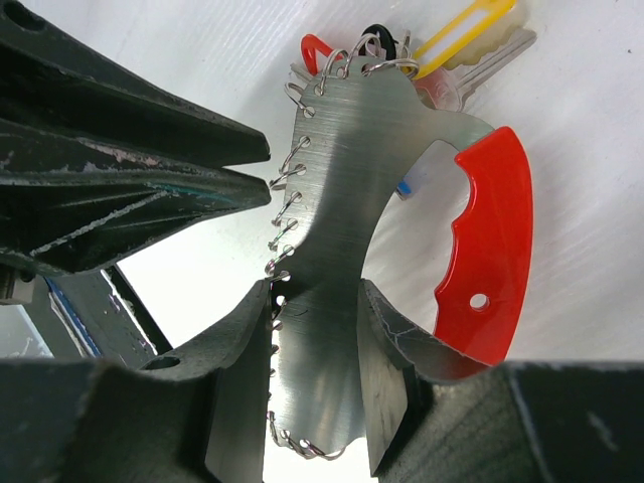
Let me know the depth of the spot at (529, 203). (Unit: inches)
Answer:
4.9 in
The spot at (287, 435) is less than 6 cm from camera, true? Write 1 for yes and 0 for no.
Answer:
0
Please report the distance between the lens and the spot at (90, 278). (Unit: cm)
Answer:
29.9 cm
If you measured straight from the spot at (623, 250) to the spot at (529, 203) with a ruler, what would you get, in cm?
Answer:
5.4 cm
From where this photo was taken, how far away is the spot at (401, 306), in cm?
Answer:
19.1 cm
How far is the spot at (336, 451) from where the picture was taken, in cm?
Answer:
15.5 cm
